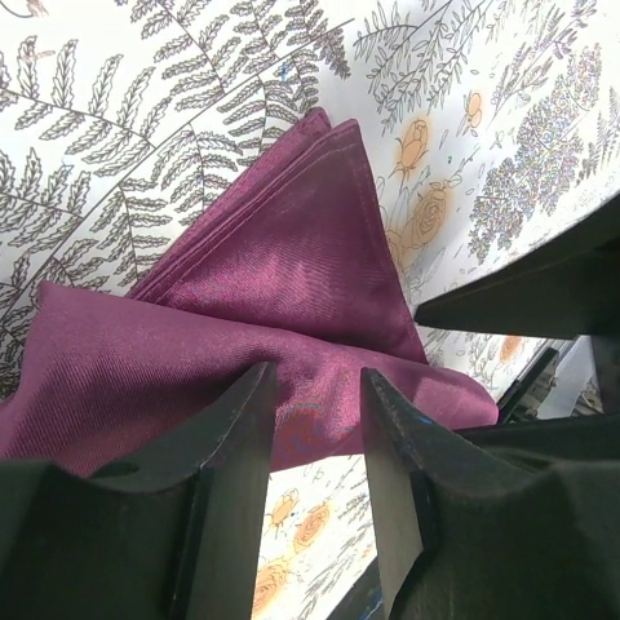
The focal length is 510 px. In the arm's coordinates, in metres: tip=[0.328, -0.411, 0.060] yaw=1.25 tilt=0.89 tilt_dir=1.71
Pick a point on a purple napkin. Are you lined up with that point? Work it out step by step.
Purple napkin: pixel (280, 277)
Where the gripper would land if lowered straight down: (279, 355)
Gap right in the picture ≈ 0.016 m
Gap up in the picture ≈ 0.017 m
Picture right, in the arm's axes = (cos(yaw), sin(yaw)) = (cos(1.25), sin(1.25)) = (0.315, 0.949)
Picture up, in the arm's axes = (-sin(yaw), cos(yaw)) = (-0.949, 0.315)
Move = gap right * picture right + gap up * picture up = 0.016 * (0.315, 0.949) + 0.017 * (-0.949, 0.315) = (-0.011, 0.021) m
Goal = tip + move = (0.328, -0.411) + (-0.011, 0.021) = (0.317, -0.390) m
Distance to move = sqrt((-0.011)^2 + 0.021^2) = 0.024 m
Lined up (within 0.02 m)? 0.024 >= 0.02, so no
